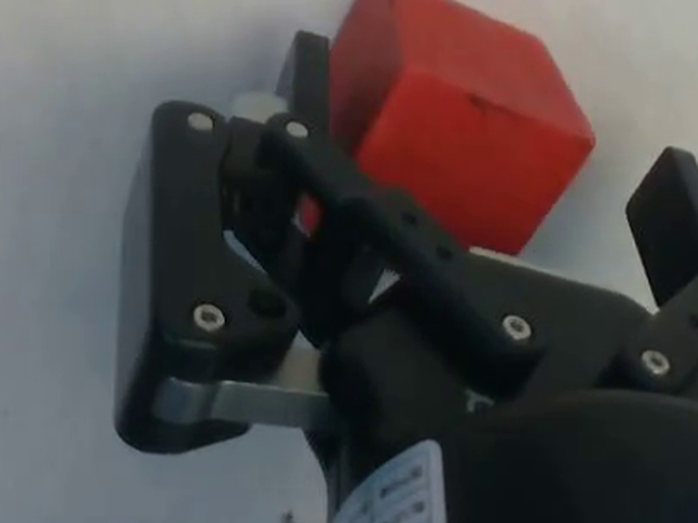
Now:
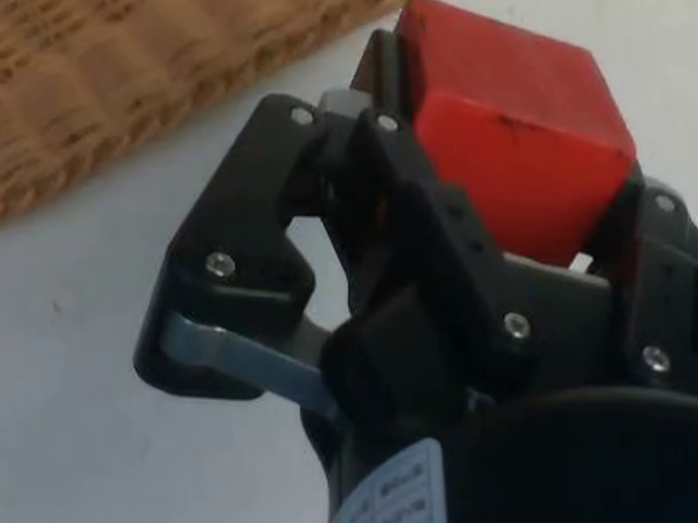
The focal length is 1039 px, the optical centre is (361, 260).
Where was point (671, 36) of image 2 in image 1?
out of view
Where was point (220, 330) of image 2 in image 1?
moved
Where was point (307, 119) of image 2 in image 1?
moved
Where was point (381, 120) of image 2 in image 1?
moved
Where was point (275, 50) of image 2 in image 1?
out of view
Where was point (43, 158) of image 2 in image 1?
out of view
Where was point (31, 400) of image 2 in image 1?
out of view
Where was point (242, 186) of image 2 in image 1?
moved
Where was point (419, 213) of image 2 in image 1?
moved
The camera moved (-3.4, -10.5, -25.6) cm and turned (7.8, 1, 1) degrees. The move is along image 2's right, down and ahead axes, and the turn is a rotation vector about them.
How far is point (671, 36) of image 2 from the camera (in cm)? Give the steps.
Match in image 1: out of view, so can't triangulate
Estimated depth ≈ 42.7 cm
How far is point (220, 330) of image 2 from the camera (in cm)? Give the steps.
Match in image 1: it moved, so can't triangulate
Estimated depth ≈ 14.8 cm
